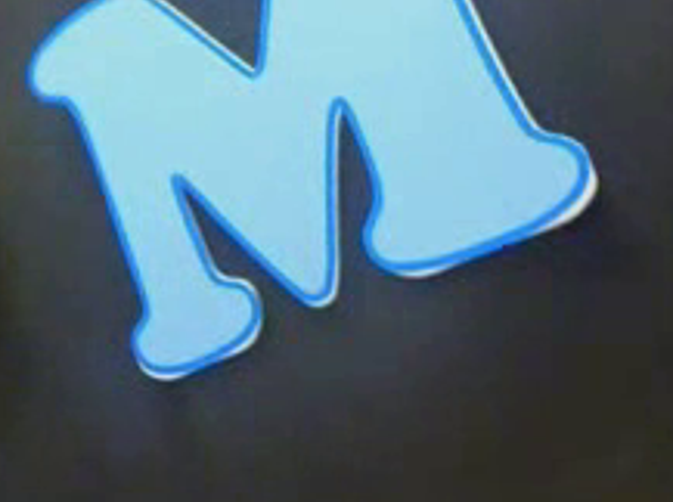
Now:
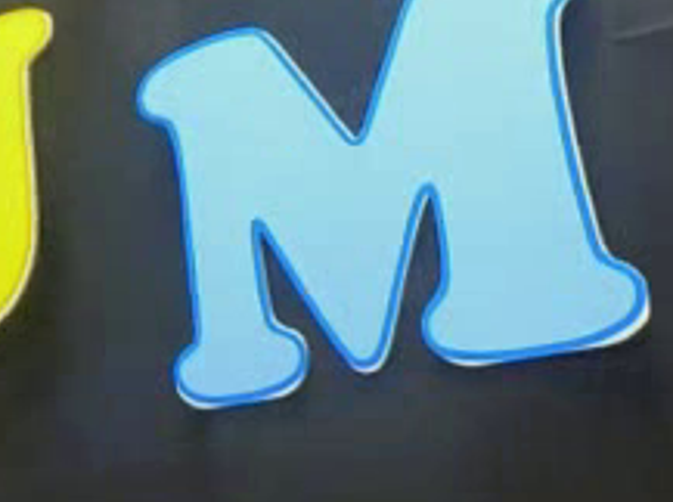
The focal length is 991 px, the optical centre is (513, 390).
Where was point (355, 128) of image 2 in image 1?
[251, 60]
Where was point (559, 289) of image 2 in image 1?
[498, 176]
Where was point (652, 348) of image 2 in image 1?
[610, 218]
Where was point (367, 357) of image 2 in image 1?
[319, 290]
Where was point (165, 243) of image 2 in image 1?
[94, 221]
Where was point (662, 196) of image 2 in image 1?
[583, 60]
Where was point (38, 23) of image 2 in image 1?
out of view
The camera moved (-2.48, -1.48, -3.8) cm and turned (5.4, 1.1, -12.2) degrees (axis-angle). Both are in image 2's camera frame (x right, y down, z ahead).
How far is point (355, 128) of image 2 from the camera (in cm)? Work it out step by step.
In image 1: (251, 60)
Lens distortion: too large to triangulate
Depth: about 66.1 cm
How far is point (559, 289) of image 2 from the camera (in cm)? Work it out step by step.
In image 1: (498, 176)
Lens distortion: too large to triangulate
Depth: about 63.4 cm
